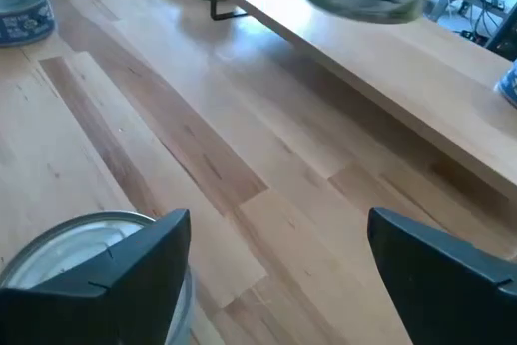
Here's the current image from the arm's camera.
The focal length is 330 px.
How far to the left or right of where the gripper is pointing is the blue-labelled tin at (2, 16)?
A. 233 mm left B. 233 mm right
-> A
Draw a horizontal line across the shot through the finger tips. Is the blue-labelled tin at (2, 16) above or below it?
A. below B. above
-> B
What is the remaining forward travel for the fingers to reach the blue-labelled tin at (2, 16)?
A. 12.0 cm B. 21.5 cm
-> B
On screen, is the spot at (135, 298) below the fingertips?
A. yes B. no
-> A
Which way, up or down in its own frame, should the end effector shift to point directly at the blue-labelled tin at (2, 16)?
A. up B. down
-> A
